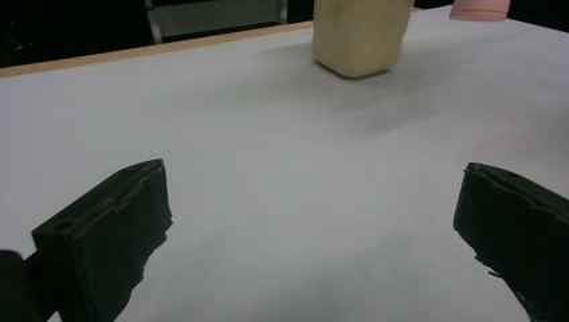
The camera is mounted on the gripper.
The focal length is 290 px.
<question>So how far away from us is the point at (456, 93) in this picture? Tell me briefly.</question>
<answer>The depth of the point at (456, 93) is 30.2 centimetres.</answer>
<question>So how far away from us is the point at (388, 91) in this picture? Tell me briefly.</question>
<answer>The depth of the point at (388, 91) is 30.2 centimetres.</answer>
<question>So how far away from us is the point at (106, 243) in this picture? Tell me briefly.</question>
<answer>The depth of the point at (106, 243) is 6.2 centimetres.</answer>
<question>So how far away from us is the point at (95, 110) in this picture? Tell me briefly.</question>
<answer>The depth of the point at (95, 110) is 26.5 centimetres.</answer>
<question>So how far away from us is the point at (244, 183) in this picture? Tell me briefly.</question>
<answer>The depth of the point at (244, 183) is 19.7 centimetres.</answer>
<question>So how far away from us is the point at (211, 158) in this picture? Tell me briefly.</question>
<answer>The depth of the point at (211, 158) is 21.6 centimetres.</answer>
